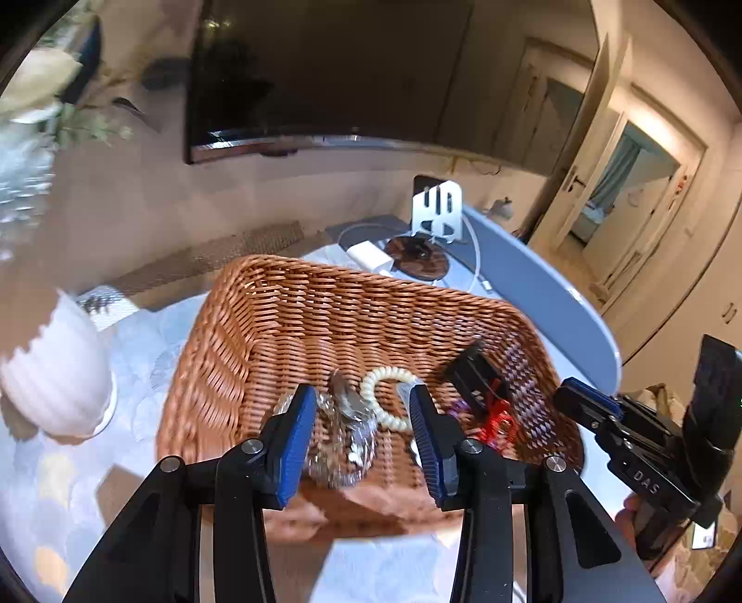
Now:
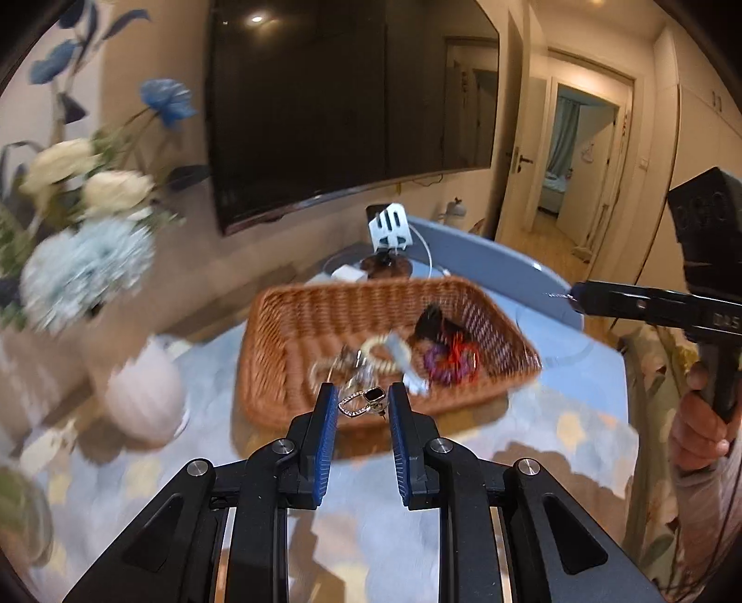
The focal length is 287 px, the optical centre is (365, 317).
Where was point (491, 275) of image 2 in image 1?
[538, 305]
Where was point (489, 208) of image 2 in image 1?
[527, 217]
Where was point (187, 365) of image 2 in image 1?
[125, 337]
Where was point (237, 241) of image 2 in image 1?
[228, 175]
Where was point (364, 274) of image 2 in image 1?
[389, 260]
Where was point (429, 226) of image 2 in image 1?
[484, 223]
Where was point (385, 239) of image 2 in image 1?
[429, 223]
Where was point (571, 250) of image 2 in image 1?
[589, 284]
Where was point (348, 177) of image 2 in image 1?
[410, 126]
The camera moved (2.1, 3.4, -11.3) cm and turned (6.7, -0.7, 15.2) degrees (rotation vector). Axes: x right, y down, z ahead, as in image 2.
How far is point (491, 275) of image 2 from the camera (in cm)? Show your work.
Same point in image 1: (538, 305)
Lens distortion: too large to triangulate
Depth: about 47.3 cm
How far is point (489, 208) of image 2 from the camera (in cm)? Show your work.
Same point in image 1: (527, 217)
Lens distortion: too large to triangulate
Depth: about 151.2 cm
